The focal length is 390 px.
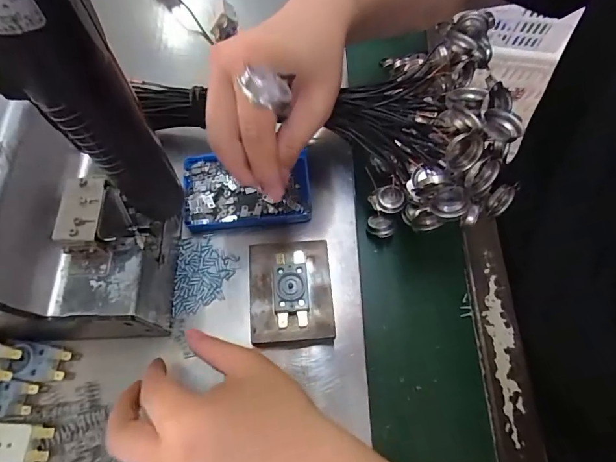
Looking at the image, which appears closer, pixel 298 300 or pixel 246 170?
pixel 246 170

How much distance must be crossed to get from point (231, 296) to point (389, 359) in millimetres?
145

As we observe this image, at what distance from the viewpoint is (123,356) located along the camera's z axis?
0.339 meters

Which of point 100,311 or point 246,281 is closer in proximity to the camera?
point 100,311

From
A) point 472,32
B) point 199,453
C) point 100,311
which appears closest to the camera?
point 199,453

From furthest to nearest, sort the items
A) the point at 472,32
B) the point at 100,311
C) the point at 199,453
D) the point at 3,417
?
the point at 472,32 > the point at 3,417 > the point at 100,311 > the point at 199,453

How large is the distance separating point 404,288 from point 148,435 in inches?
9.34

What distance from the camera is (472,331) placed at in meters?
0.347

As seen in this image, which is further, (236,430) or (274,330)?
(274,330)

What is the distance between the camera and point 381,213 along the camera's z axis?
1.206 ft

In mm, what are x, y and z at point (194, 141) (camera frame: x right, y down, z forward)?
(-121, -95, 418)

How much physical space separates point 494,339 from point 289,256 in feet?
0.640

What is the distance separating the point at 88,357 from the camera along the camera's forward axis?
1.072 ft

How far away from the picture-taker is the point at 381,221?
0.366 meters

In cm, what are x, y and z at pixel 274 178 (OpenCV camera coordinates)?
(-2.0, -3.2, 23.9)

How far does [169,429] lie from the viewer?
0.725ft

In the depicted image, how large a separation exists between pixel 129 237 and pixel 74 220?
3.6cm

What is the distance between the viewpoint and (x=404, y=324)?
35.2 cm

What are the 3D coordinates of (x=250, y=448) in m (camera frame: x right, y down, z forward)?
(-0.033, 0.126, 0.229)

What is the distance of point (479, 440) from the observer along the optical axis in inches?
12.46

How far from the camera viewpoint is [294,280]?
302mm

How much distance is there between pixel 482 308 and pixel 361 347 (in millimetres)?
119

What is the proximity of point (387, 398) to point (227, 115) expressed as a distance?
253 mm
